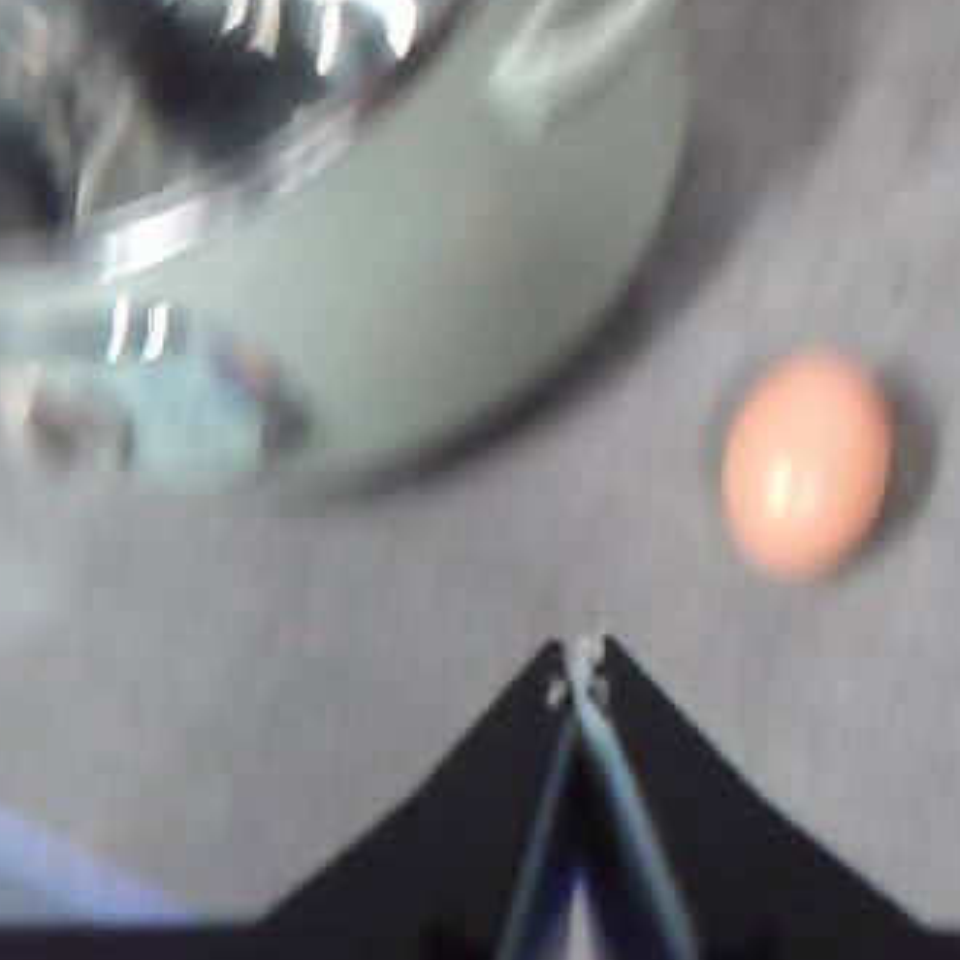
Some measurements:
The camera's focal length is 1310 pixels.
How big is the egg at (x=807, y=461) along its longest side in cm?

About 6.3 centimeters

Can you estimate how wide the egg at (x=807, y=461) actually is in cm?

About 4.5 centimeters

